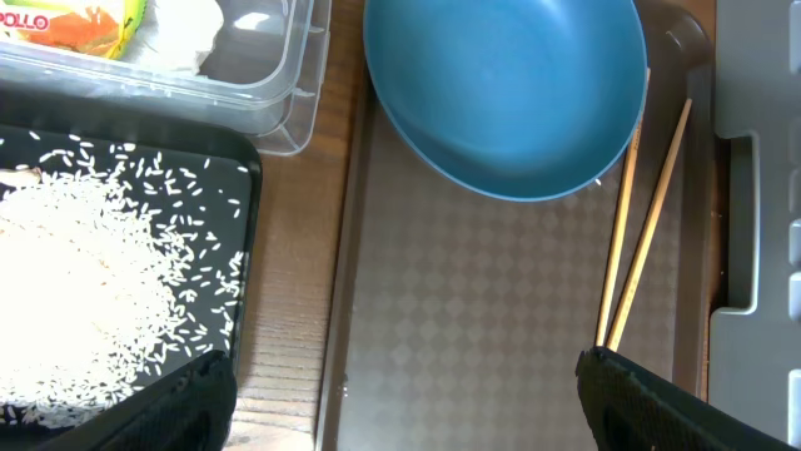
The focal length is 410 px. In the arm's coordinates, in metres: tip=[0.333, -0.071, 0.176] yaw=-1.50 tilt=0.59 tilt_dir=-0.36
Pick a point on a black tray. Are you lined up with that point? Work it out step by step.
Black tray: at (56, 117)
Where the gripper would land: (328, 296)
Error right in the image ~ -0.156 m
Error up in the image ~ 0.103 m
Image right, in the arm's axes = (cos(yaw), sin(yaw)) = (cos(-1.50), sin(-1.50)) = (0.071, -0.997)
Image up, in the arm's axes = (-sin(yaw), cos(yaw)) = (0.997, 0.071)
Move = error right * image right + error up * image up = -0.156 * (0.071, -0.997) + 0.103 * (0.997, 0.071) = (0.092, 0.163) m
Target = tip + move = (0.333, -0.071) + (0.092, 0.163) = (0.425, 0.092) m
Length of the move = sqrt(0.092**2 + 0.163**2) = 0.187 m
Lined up (within 0.02 m)? 0.187 >= 0.02, so no
